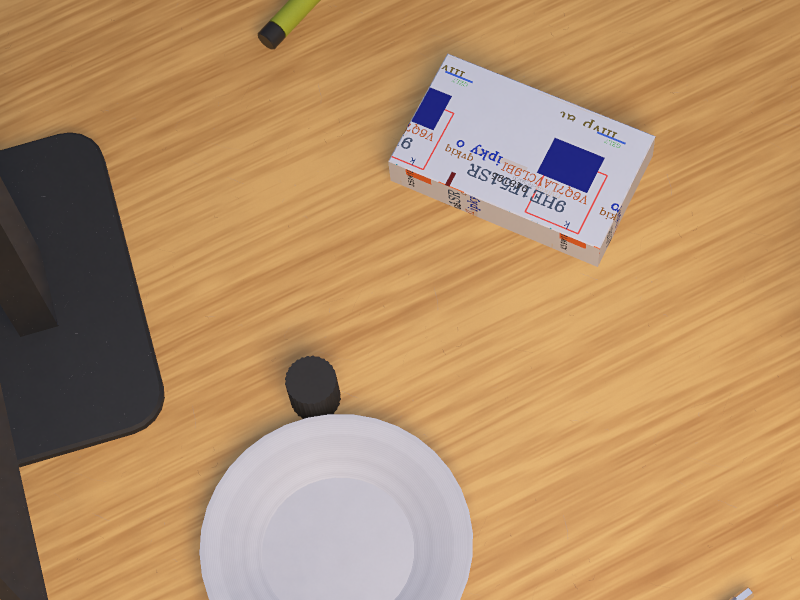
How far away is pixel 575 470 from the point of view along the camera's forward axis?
3.857 feet

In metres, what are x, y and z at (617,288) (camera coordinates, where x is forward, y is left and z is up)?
(1.222, -0.139, 0.007)

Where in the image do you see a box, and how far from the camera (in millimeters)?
(522, 159), 1230 millimeters

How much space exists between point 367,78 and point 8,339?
0.970ft

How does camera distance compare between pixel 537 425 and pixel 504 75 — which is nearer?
pixel 537 425

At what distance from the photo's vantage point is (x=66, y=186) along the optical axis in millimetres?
1262

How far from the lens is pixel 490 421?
1.191 metres

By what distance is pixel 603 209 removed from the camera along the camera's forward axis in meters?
1.213

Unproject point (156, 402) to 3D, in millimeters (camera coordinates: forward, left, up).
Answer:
(1198, 152, -64)

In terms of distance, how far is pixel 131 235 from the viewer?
125.6 centimetres

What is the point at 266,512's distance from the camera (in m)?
1.169

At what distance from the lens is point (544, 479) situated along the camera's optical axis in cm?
117.4

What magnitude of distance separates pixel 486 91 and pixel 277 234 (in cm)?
16.5

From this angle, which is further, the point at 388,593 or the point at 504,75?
the point at 504,75

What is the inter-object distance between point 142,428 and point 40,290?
10.7 cm

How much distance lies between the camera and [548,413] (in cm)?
119.1

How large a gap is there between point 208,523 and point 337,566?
8.2 cm
